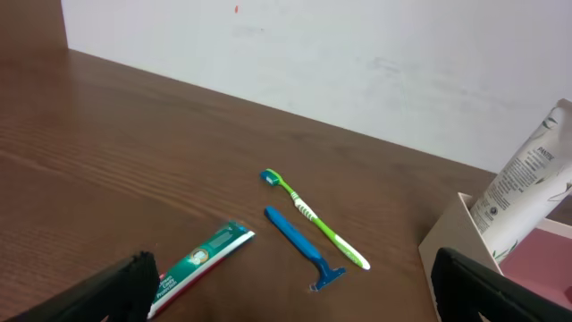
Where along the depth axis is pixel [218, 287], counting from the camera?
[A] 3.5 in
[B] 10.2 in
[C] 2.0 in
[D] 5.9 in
B
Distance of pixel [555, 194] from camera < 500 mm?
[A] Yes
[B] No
A
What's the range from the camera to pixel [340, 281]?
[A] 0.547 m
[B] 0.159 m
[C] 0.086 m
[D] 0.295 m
D
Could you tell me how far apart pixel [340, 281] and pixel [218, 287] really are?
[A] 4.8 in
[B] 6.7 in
A
